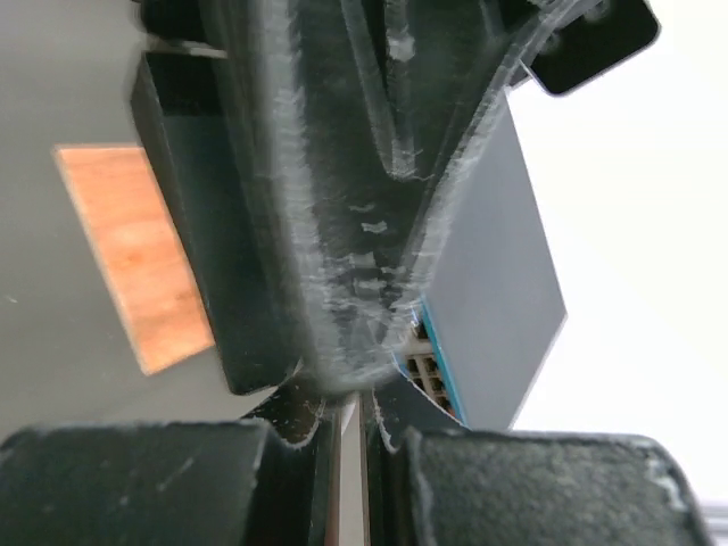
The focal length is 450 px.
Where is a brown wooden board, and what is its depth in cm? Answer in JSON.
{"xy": [120, 205], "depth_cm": 43.4}
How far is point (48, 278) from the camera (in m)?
0.378
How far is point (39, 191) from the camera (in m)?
0.387
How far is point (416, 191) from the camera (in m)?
0.072
